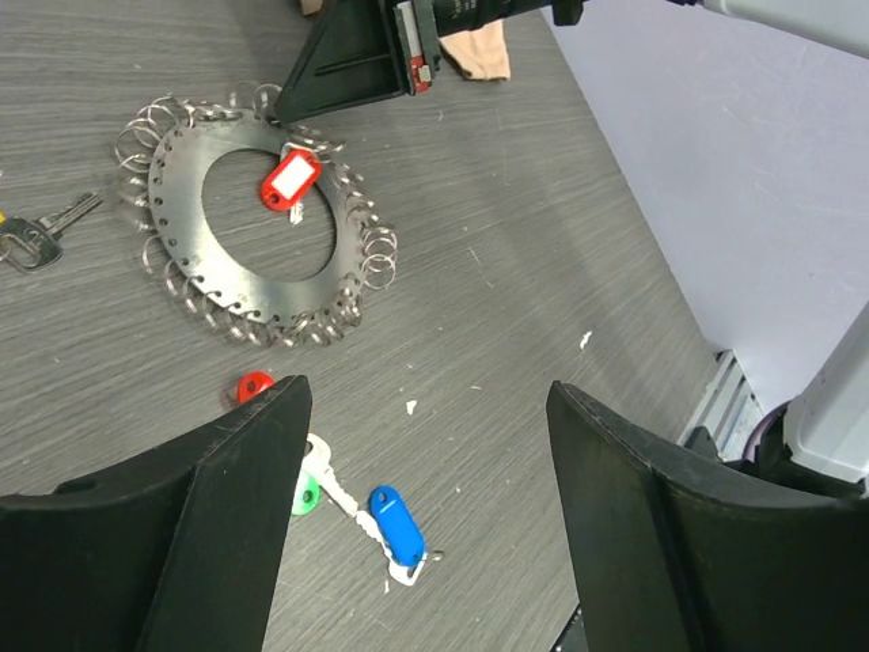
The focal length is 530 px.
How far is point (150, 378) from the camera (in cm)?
24.8
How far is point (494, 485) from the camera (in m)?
0.373
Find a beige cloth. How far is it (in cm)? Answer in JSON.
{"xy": [478, 50], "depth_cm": 53.7}
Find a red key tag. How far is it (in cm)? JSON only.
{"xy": [296, 173], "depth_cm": 32.7}
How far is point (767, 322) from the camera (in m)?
0.725
